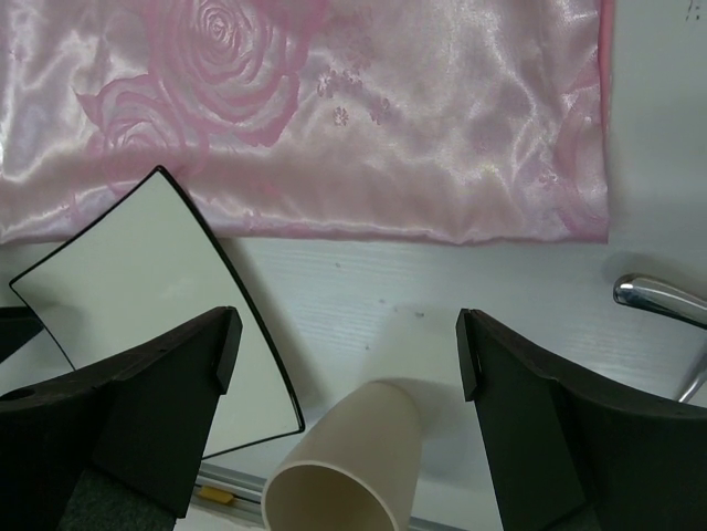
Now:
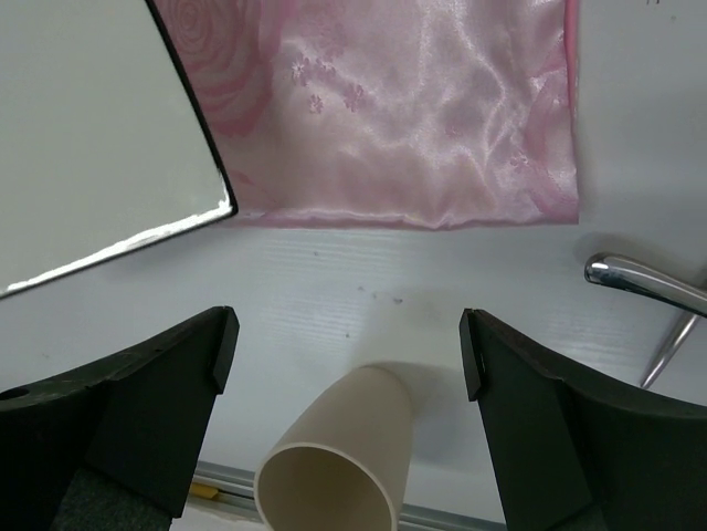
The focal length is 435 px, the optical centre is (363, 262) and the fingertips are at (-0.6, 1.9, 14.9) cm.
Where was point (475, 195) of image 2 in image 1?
[501, 212]
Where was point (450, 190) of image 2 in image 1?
[475, 206]
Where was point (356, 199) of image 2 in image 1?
[379, 213]
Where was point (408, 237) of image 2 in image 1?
[432, 252]
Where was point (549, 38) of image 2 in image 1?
[582, 54]
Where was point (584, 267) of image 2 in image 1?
[613, 287]
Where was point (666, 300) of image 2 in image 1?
[695, 322]
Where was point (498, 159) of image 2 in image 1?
[526, 176]
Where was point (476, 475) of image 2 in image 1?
[486, 492]
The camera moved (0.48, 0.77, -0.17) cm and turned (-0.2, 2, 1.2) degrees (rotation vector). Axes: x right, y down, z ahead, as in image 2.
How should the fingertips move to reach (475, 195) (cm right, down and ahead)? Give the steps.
Match in image 1: (501, 212)
Lens distortion: small, but the point shifts too little to triangulate reliably
Estimated depth ≈ 24.7 cm
Right of the camera = (x - centre x) · depth / focal length = (475 - 363) · 24.7 / 435 = 6.4 cm
Down from the camera = (y - centre y) · depth / focal length = (195 - 262) · 24.7 / 435 = -3.8 cm
Offset = (right, down, depth) - fingertips = (6.4, -3.8, 24.7) - (-0.6, 1.9, 14.9) = (7.0, -5.7, 9.8) cm
If I closed now, would that point be between the fingertips? no
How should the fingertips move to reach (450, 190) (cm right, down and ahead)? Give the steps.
Match in image 1: (475, 206)
Lens distortion: small
Without the rotation = (475, 206) rotated by (0.2, -2, -1.2) degrees = (458, 203)
Shift in y = 203 - 190 = 13 px
Pixels from centre = 203 - 262 = -59 px
Depth = (focal length · move down - pixels from centre · move ahead) / shift = (435 · 0.77 - (-59) · (-0.17)) / 13 = (334.95 - 10.03) / 13 = 324.92 / 13 = 25.0 cm
Right of the camera = (x - centre x) · depth / focal length = (450 - 363) · 25.0 / 435 = 5.0 cm
Down from the camera = (y - centre y) · depth / focal length = (190 - 262) · 25.0 / 435 = -4.1 cm
Offset = (right, down, depth) - fingertips = (5.0, -4.1, 25.0) - (-0.6, 1.9, 14.9) = (5.6, -6.0, 10.1) cm
If I closed now, would that point be between the fingertips? no
